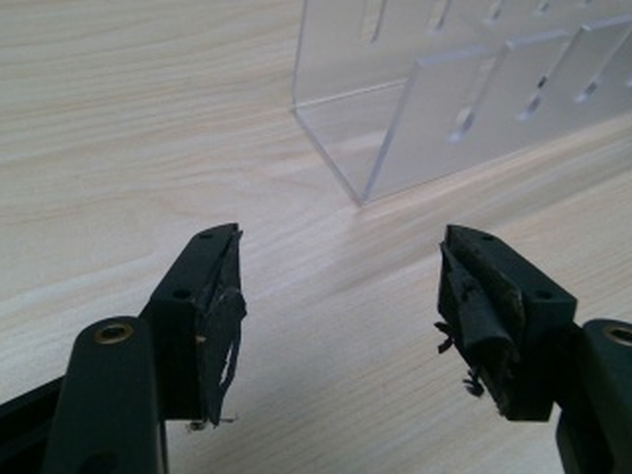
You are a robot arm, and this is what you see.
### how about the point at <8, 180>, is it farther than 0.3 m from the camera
Nope.

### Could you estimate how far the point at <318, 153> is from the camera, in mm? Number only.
198

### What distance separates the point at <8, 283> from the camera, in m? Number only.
0.139

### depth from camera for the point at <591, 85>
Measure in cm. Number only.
19.4

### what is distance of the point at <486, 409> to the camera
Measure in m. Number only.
0.142

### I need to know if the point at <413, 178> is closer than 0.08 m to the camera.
Nope.

